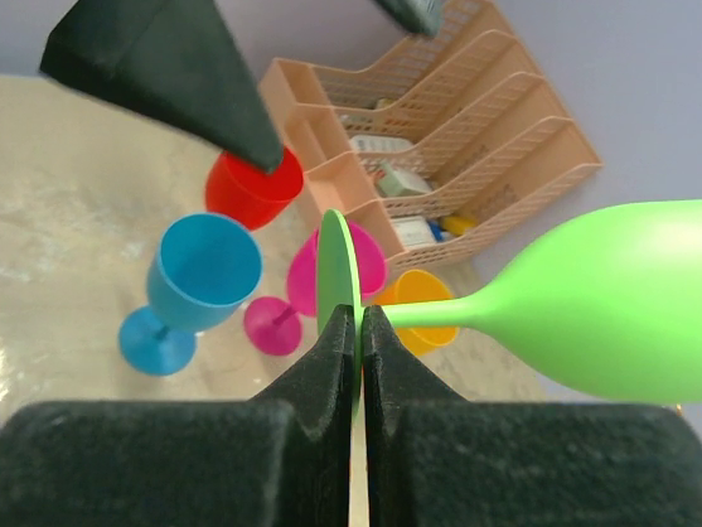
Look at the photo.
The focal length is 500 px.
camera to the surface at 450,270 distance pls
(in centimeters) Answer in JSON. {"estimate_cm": 82.9}
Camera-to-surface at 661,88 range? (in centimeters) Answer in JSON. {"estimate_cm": 63.9}
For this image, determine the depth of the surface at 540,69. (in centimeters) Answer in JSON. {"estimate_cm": 74.6}
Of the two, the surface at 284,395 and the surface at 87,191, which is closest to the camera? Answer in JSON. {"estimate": "surface at 284,395"}
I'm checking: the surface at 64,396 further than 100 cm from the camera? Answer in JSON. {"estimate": false}
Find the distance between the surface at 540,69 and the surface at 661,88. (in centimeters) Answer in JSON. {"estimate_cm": 17.5}
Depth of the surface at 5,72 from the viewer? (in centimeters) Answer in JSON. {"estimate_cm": 57.0}
